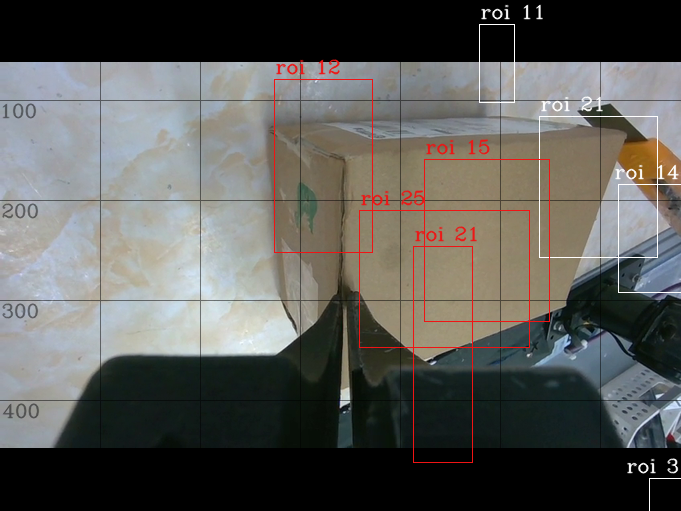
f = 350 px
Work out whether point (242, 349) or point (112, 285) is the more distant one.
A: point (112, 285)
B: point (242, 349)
B
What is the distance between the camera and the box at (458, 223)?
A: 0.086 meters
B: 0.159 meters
B
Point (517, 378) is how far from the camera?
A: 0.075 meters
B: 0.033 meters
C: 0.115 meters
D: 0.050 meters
B
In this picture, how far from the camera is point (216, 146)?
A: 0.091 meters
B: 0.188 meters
B
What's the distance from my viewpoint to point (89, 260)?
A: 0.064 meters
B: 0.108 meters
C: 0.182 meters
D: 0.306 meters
C
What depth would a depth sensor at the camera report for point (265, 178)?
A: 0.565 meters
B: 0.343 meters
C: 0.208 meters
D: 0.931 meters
C
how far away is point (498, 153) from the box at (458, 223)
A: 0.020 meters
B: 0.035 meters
B
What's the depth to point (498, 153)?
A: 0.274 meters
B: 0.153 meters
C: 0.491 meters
B
